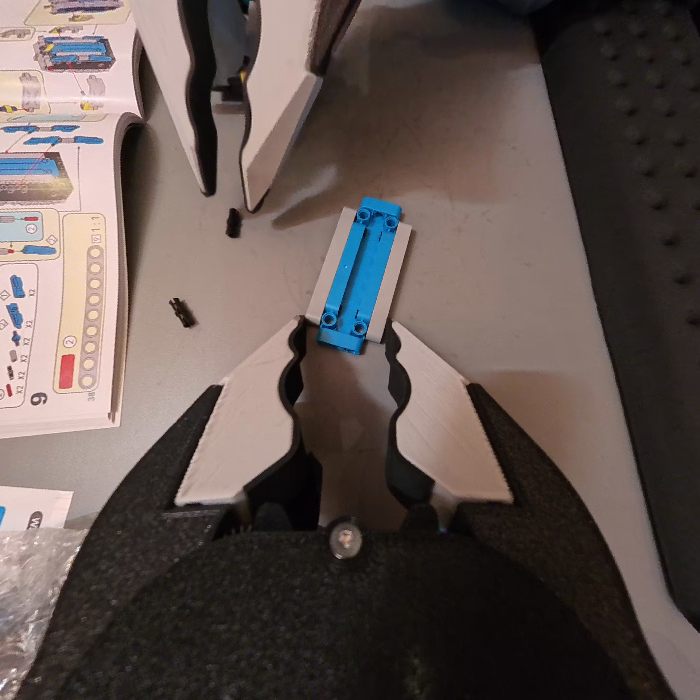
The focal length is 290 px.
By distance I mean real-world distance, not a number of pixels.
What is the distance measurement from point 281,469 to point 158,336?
121 mm

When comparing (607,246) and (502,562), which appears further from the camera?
(607,246)

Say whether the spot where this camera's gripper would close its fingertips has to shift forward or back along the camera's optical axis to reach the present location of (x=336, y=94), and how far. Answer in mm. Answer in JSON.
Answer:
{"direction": "forward", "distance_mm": 40}

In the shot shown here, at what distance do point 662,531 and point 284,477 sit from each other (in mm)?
173

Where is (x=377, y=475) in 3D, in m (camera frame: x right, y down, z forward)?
(0.013, 0.059, 0.138)

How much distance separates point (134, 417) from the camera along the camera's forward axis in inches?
5.49

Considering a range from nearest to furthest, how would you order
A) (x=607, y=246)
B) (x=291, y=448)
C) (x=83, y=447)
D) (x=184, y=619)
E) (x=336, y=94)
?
(x=184, y=619), (x=291, y=448), (x=83, y=447), (x=607, y=246), (x=336, y=94)

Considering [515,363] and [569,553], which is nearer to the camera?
[569,553]

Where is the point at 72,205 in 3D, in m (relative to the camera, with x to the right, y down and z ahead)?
(-0.141, -0.074, 0.149)

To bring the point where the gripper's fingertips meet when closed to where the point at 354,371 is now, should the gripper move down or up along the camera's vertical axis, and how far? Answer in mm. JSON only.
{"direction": "down", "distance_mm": 25}

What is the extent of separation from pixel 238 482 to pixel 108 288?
0.463 feet

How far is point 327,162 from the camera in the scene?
0.588ft

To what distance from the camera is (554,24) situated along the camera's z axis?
0.199 metres

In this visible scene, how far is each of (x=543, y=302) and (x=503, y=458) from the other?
0.128 meters

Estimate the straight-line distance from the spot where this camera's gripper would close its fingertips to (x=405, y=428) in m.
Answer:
0.084

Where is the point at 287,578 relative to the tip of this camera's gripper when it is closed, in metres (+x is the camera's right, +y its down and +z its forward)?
(-0.010, 0.051, -0.106)

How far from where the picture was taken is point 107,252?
0.149m

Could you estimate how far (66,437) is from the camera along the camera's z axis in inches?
5.35

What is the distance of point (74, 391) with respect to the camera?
0.139 meters

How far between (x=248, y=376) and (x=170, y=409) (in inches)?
2.86

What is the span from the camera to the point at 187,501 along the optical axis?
61 millimetres

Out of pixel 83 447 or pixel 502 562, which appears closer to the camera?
pixel 502 562

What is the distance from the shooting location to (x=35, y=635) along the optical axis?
0.086 metres

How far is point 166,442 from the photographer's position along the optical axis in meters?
0.073

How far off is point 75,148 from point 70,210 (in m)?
0.033

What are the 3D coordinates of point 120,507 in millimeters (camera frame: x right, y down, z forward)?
(-47, 32, 60)

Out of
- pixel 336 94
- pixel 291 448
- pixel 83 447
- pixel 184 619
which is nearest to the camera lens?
pixel 184 619
